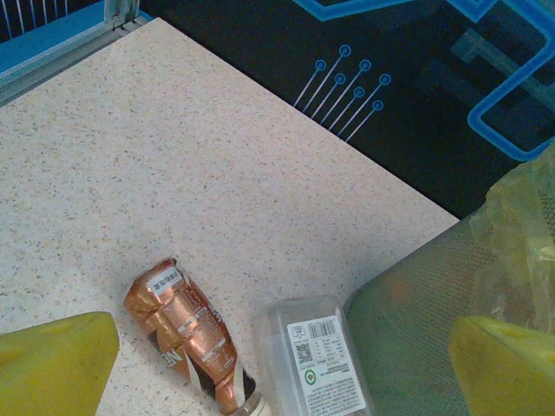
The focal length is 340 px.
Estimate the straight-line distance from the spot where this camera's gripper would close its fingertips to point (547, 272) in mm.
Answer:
166

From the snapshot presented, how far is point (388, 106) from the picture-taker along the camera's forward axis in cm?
53.0

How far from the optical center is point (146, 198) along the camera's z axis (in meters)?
0.371

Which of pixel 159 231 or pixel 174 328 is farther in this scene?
pixel 159 231

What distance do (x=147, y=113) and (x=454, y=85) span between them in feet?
1.397

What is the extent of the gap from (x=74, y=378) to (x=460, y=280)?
249 mm

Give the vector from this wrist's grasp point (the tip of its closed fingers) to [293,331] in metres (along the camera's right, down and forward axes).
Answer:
(0.014, 0.080, 0.217)

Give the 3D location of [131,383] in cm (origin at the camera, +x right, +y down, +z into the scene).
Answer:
(-12.2, 14.7, 27.8)

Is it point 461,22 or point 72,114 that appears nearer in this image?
point 72,114

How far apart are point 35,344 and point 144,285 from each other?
0.204 m

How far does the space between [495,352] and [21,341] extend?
10.4 centimetres

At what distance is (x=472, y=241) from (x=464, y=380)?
18.8 centimetres

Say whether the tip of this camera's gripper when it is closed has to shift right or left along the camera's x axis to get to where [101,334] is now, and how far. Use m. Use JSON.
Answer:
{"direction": "left", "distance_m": 0.047}

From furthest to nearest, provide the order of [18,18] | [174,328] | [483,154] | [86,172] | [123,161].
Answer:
[483,154]
[18,18]
[123,161]
[86,172]
[174,328]

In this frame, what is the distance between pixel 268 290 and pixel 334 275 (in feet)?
0.321

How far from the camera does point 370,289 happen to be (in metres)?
0.378

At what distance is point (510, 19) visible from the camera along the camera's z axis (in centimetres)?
40.8

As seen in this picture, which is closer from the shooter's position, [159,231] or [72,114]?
[159,231]

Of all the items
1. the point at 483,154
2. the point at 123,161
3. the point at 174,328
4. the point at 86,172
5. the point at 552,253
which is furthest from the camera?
the point at 483,154

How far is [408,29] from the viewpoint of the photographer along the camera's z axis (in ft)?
1.474

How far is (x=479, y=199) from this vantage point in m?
0.592

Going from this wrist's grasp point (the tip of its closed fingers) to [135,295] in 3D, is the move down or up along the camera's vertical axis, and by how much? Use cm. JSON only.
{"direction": "down", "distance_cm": 3.5}

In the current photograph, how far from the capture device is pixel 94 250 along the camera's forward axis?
12.60 inches

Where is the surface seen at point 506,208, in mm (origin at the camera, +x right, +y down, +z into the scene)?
(154, 1, 224)

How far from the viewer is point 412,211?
22.71 inches

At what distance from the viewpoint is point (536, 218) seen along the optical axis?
0.647 ft

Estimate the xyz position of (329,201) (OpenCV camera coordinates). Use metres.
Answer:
(0.077, -0.009, 0.497)
